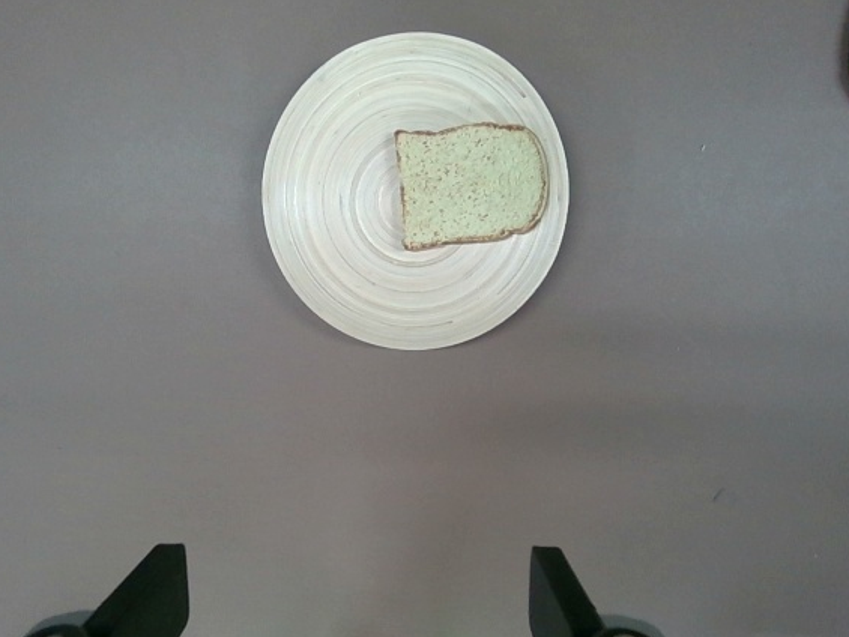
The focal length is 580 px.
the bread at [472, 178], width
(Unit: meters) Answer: 0.141 meters.
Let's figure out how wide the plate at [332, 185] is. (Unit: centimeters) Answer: 29.9 centimeters.
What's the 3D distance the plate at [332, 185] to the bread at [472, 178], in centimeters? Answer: 14.3 centimeters.
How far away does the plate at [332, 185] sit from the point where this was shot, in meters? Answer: 0.597 meters.
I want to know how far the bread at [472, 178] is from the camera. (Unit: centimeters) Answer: 56.7 centimeters.
